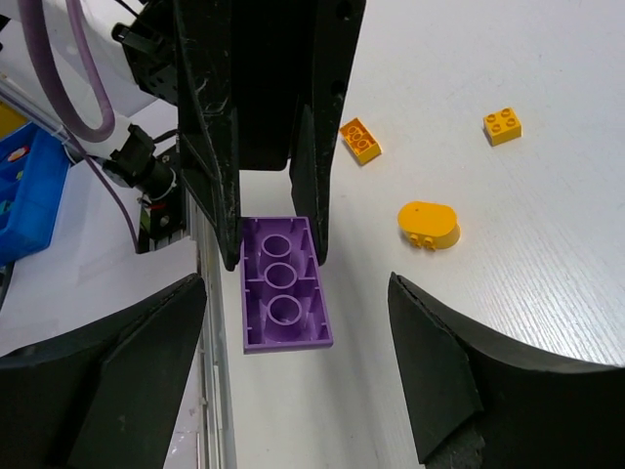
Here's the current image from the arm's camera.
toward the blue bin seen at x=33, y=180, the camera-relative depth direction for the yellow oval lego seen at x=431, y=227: farther
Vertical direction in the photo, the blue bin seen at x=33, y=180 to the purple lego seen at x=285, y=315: down.
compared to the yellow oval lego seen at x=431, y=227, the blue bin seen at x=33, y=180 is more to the left in this shot.
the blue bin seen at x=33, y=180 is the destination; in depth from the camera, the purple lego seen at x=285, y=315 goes farther
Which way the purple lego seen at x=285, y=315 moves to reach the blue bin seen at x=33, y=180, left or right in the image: left.
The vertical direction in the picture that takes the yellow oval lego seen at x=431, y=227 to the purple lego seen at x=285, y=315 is down.
